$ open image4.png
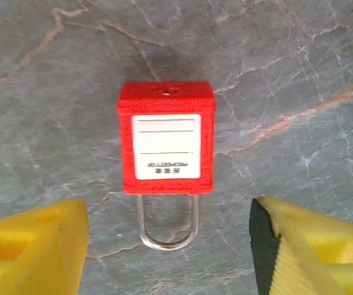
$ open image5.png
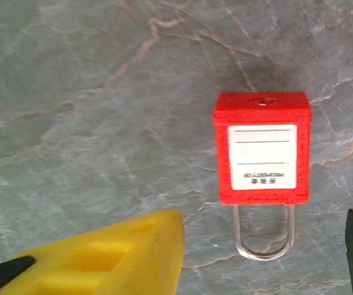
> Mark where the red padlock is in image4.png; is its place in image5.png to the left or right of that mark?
Right
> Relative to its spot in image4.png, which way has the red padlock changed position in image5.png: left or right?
Right
